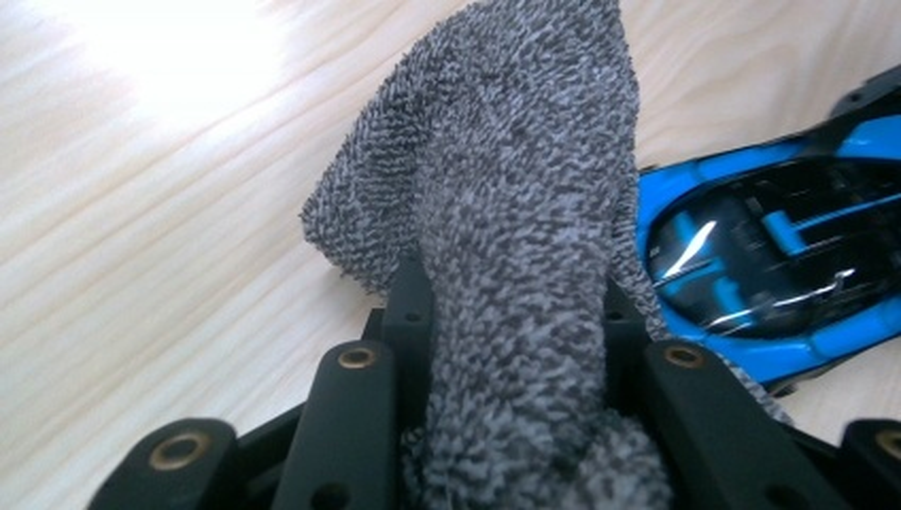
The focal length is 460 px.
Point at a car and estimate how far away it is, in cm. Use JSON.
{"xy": [768, 232], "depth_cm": 11.4}
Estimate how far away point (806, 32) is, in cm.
20.5
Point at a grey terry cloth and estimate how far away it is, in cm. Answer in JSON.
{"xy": [483, 175], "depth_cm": 7.6}
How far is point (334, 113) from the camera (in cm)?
16.0
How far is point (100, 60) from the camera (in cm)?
16.1
